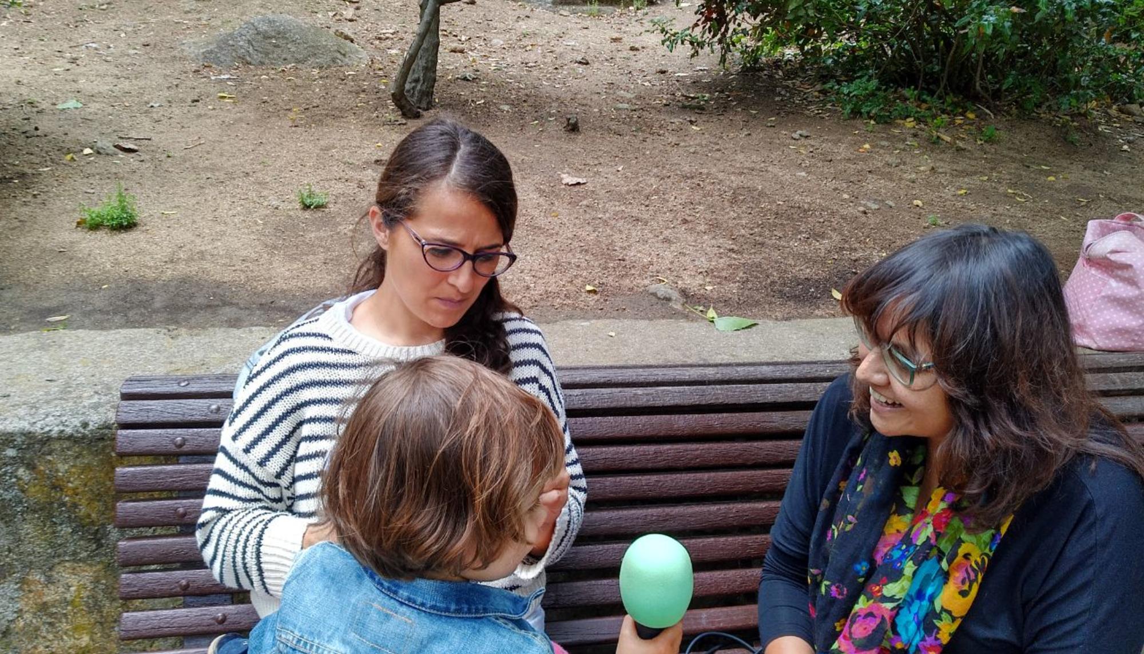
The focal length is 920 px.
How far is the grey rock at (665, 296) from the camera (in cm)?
455.1
